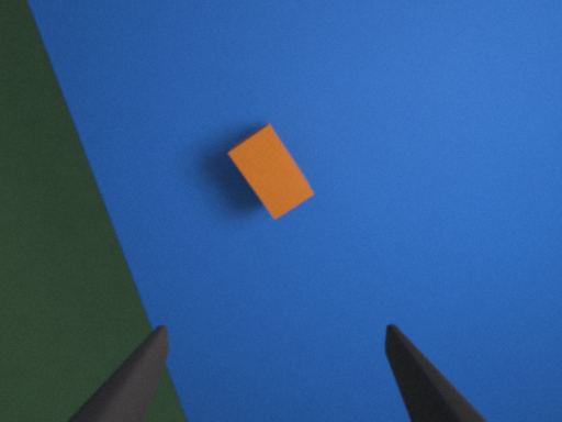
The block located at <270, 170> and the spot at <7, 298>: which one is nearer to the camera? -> the block located at <270, 170>
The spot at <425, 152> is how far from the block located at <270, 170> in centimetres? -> 17.3 cm
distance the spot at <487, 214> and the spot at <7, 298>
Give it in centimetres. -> 138.7 cm
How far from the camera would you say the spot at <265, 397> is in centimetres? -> 46.6 cm
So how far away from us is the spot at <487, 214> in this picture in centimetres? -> 40.9 cm
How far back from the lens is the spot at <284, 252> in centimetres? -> 41.4 cm
